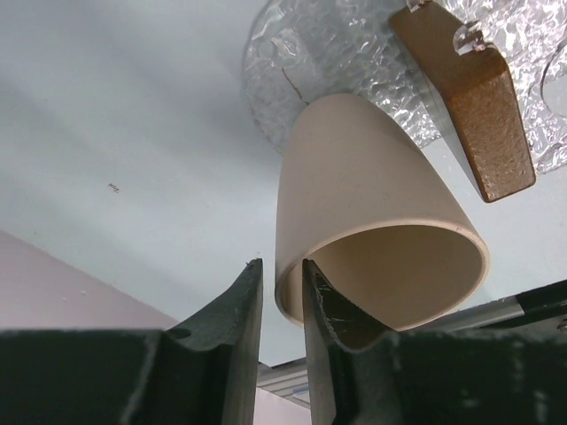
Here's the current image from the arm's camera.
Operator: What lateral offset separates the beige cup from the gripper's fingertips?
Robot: right: 2.6 centimetres
